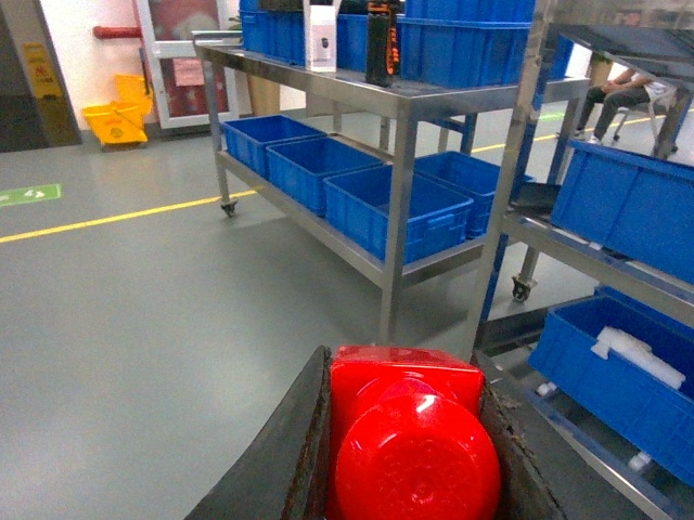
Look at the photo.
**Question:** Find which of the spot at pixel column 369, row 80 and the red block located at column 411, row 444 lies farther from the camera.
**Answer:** the spot at pixel column 369, row 80

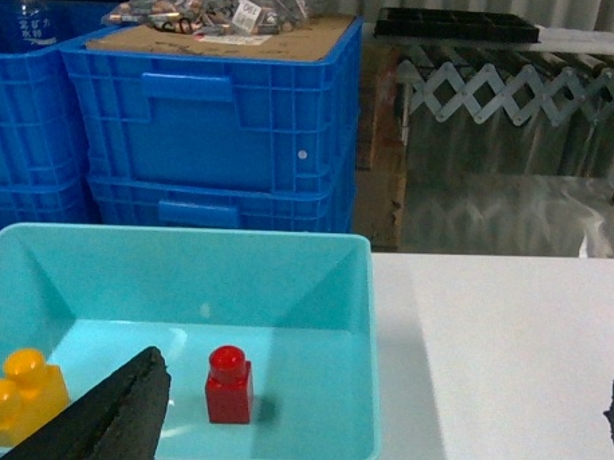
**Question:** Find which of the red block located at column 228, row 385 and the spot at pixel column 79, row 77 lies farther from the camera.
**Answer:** the spot at pixel column 79, row 77

